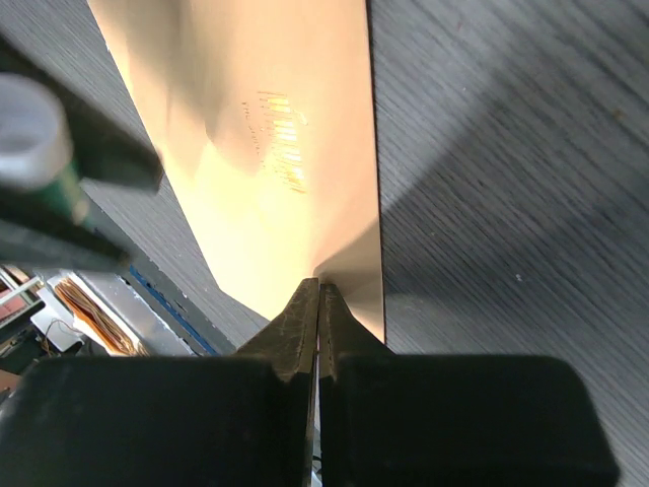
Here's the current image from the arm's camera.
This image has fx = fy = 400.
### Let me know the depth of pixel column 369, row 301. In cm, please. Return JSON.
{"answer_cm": 13.7}

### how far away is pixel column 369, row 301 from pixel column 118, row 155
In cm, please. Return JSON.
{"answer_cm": 8.9}

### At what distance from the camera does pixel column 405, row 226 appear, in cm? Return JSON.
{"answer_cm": 10.6}

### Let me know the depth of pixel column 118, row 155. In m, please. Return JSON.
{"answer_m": 0.106}

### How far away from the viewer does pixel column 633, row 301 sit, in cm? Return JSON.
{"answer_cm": 7.9}

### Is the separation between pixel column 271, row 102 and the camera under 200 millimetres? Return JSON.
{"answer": true}

